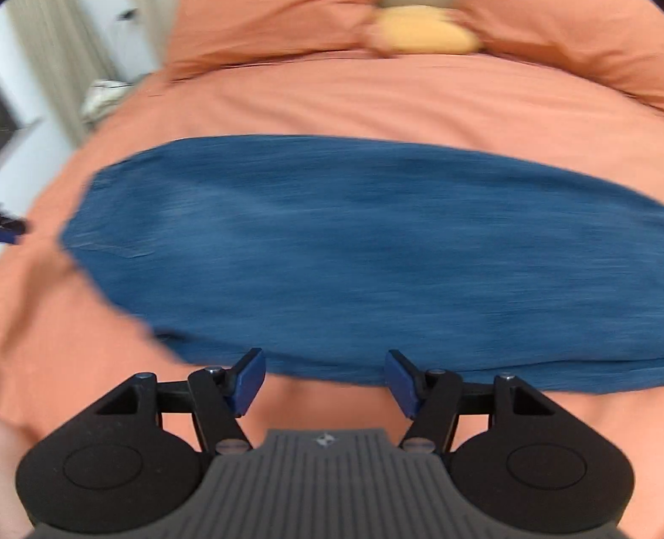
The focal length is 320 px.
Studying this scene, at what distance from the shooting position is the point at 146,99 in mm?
741

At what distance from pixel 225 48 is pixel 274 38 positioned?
0.139 m

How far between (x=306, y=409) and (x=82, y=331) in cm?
27.6

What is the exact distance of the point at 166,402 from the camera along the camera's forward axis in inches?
3.00

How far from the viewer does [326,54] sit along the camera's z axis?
554mm

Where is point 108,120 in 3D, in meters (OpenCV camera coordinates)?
(-0.752, -0.513, 0.781)

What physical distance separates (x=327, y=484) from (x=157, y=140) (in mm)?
645

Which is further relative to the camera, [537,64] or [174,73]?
[174,73]

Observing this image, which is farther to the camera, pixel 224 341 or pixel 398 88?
pixel 398 88

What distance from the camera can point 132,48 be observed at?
1.041m

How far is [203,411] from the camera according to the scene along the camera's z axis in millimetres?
67

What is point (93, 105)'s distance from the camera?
107.9cm

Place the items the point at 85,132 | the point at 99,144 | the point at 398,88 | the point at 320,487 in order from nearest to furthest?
the point at 320,487, the point at 398,88, the point at 99,144, the point at 85,132

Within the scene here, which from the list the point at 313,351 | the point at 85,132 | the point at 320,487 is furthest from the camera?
the point at 85,132

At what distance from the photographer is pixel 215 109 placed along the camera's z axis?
51.5 centimetres

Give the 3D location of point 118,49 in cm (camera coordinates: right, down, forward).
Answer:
(-109.3, -115.5, 104.4)

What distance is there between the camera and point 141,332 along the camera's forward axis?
9.92 inches

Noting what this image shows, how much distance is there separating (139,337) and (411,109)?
1.345ft

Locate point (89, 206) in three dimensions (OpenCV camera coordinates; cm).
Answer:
(-35.2, -9.6, 35.3)

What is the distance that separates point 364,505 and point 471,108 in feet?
1.443

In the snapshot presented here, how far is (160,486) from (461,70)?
595 mm

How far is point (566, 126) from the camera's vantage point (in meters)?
0.309

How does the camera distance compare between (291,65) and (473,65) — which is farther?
(291,65)
